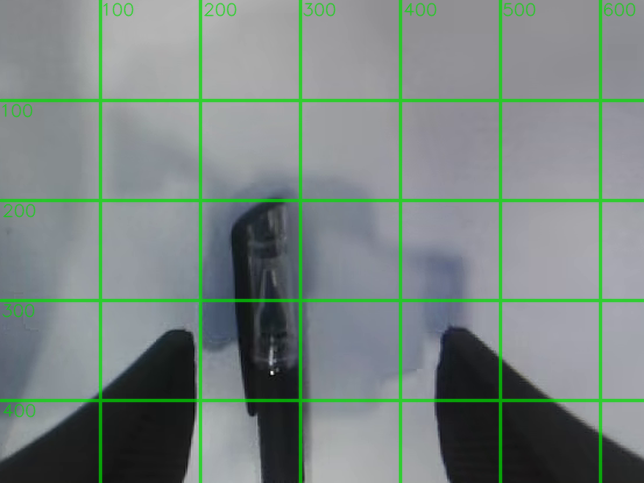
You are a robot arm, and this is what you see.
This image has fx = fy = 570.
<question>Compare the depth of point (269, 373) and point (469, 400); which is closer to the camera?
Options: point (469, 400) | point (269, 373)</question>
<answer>point (469, 400)</answer>
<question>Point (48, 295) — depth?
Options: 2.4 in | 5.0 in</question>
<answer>5.0 in</answer>
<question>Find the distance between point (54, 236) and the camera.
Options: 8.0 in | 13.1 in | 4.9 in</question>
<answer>4.9 in</answer>
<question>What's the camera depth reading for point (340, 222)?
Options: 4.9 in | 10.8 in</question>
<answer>4.9 in</answer>
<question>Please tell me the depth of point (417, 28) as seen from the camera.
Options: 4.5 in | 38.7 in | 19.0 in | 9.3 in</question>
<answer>4.5 in</answer>
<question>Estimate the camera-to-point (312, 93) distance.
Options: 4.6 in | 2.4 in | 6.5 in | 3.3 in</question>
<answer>4.6 in</answer>
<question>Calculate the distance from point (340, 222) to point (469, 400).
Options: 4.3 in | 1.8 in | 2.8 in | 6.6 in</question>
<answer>1.8 in</answer>
